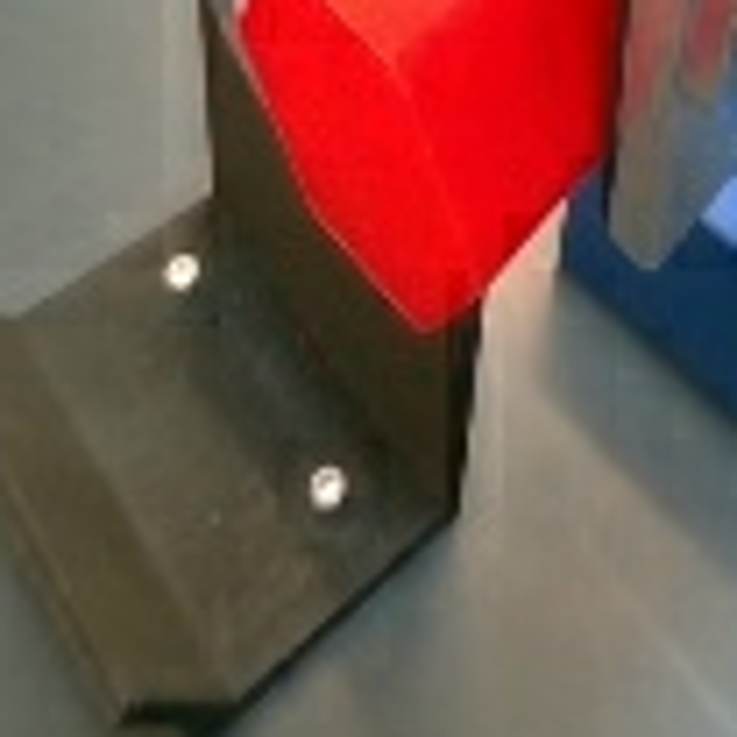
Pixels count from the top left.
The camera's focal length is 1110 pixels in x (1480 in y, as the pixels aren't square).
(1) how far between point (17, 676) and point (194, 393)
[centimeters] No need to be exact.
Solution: About 7 cm apart.
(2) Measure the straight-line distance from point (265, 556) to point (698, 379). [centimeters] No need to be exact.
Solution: Somewhere around 14 cm.
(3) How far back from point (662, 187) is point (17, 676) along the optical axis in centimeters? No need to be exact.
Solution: By about 17 cm.
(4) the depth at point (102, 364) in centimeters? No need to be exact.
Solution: Looks like 34 cm.
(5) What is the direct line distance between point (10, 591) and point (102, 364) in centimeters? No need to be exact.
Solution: About 6 cm, straight-line.
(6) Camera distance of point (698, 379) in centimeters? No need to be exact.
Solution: About 34 cm.
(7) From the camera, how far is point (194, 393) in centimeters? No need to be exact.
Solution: Around 33 cm.
